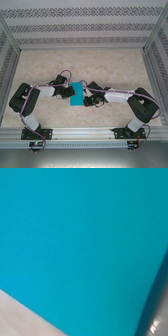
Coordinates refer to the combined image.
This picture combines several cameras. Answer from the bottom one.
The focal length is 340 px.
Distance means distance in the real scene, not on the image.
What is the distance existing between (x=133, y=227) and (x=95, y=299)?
2.7 centimetres

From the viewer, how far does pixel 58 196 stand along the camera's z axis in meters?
0.11

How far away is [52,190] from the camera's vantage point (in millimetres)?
113

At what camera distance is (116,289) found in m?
0.10

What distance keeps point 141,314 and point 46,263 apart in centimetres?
3.8

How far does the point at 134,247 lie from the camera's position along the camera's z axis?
99mm

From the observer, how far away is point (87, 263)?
109 millimetres

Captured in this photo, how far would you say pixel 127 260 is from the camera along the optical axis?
0.330ft

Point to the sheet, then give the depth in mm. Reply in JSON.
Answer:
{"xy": [86, 192], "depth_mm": 106}

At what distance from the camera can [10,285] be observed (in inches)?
5.09

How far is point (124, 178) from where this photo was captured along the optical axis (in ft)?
0.32

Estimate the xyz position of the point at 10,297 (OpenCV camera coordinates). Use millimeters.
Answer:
(-28, 17, 131)

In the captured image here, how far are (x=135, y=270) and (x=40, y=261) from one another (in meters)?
0.04

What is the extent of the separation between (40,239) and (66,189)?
2.0 cm

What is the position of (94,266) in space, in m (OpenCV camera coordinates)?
(0.003, 0.005, 0.107)
